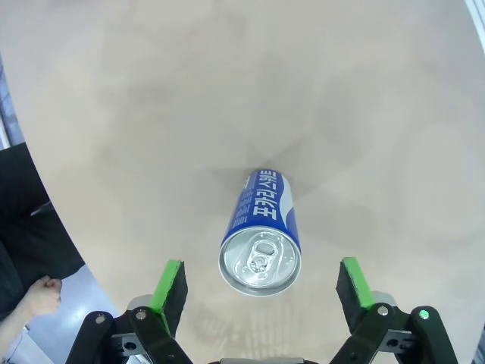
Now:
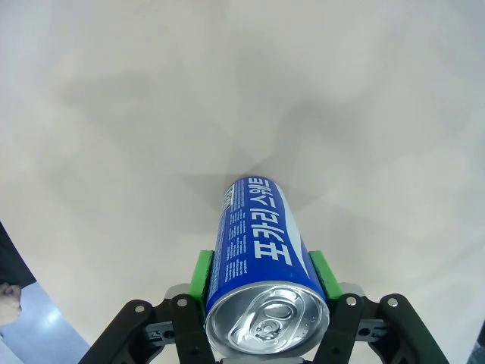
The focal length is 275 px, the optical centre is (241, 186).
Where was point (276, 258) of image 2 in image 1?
[266, 215]
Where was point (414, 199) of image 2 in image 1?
[403, 191]
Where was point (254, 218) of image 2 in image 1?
[258, 194]
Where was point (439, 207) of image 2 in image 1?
[429, 199]
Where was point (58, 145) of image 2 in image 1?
[110, 143]
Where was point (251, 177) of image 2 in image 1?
[263, 170]
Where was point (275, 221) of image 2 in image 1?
[272, 196]
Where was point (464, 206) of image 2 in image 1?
[454, 200]
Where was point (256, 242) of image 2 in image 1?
[255, 207]
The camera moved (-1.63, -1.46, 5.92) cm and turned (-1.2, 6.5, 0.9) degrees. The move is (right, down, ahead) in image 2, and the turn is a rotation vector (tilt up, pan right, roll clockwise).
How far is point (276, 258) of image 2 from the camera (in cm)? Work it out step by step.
Match in image 1: (266, 215)
Lens distortion: small
Without the rotation = (266, 215) rotated by (1.2, -6.5, -0.9) degrees = (235, 209)
Shift in y = 209 − 258 = -49 px
Pixels from centre = 209 − 186 = 23 px
Depth = (focal length × move down − pixels from centre × move ahead) / shift = (275 × (-1.46) − 23 × 5.92) / (-49) = (-401.5 − 136.16) / (-49) = -537.66 / (-49) = 11.0 cm
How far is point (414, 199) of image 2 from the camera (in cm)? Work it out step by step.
Match in image 1: (403, 191)
Lens distortion: too large to triangulate
Depth by eye ≈ 22.4 cm
